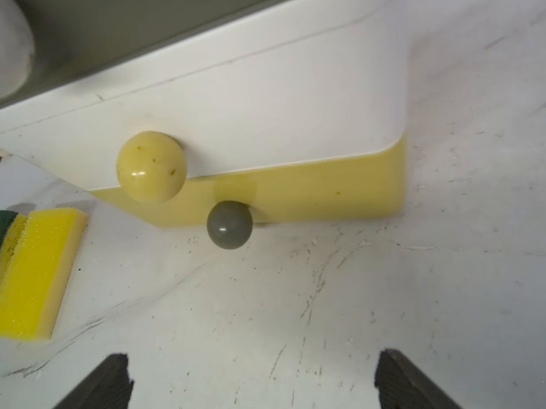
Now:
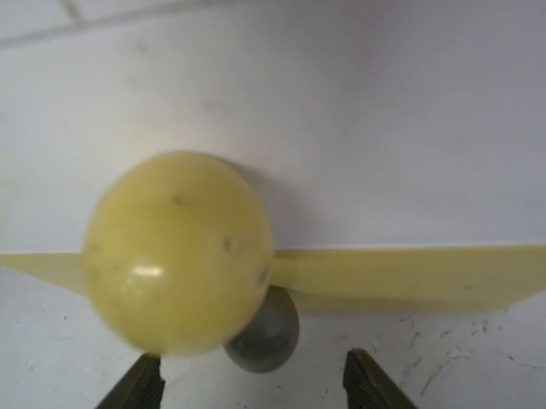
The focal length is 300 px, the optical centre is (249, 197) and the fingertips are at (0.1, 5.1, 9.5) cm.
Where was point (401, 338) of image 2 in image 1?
[331, 237]
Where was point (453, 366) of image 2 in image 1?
[360, 251]
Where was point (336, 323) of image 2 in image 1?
[291, 230]
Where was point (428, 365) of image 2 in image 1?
[344, 251]
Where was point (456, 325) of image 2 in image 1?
[367, 226]
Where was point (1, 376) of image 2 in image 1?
[106, 271]
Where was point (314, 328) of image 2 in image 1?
[277, 233]
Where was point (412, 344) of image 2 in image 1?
[336, 239]
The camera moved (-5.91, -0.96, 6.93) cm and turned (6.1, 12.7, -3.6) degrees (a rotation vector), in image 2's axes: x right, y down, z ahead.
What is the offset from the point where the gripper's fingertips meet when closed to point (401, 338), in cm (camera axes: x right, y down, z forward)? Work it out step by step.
Same point in image 1: (331, 237)
Lens distortion: small
With the camera's turn undone = (331, 237) rotated by (-6.1, -12.7, 3.6) degrees = (260, 271)
Shift in x = 260 - 401 = -141 px
Pixels from centre = 260 - 249 = 11 px
Depth = (focal length · move right - pixels from centre · move ahead) / shift = (300 · (-5.91) - 11 · 6.93) / (-141) = (-1773 - 76.23) / (-141) = -1849.23 / (-141) = 13.1 cm
Right of the camera ≈ 6.6 cm
Down from the camera ≈ 5.8 cm
Offset = (right, down, depth) - fingertips = (6.6, 5.8, 13.1) - (0.1, 5.1, 9.5) = (6.5, 0.7, 3.6) cm
Between the fingers? no
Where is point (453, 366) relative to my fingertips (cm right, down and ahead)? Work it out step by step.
Same point in image 1: (360, 251)
Lens distortion: small
With the camera's turn undone = (360, 251) rotated by (-6.1, -12.7, 3.6) degrees = (286, 286)
Shift in x = 286 - 453 = -167 px
Pixels from centre = 286 - 249 = 37 px
Depth = (focal length · move right - pixels from centre · move ahead) / shift = (300 · (-5.91) - 37 · 6.93) / (-167) = (-1773 - 256.41) / (-167) = -2029.41 / (-167) = 12.2 cm
Right of the camera ≈ 8.3 cm
Down from the camera ≈ 6.5 cm
Offset = (right, down, depth) - fingertips = (8.3, 6.5, 12.2) - (0.1, 5.1, 9.5) = (8.2, 1.4, 2.7) cm
Between the fingers? no
